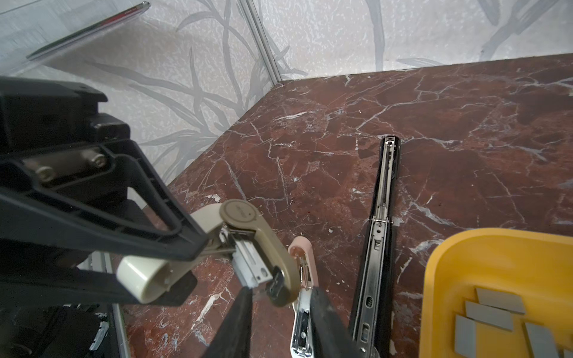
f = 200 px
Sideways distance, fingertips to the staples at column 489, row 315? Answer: Roughly 6.9 in right for the staples at column 489, row 315.
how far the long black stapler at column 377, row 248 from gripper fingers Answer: The gap is 6.5 in.
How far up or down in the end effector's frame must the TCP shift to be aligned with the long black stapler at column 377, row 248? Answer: Move the gripper 2.8 in down.
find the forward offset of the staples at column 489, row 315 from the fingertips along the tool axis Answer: About 1.5 in along the axis.
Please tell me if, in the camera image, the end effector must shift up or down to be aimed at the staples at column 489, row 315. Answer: That's a move down.
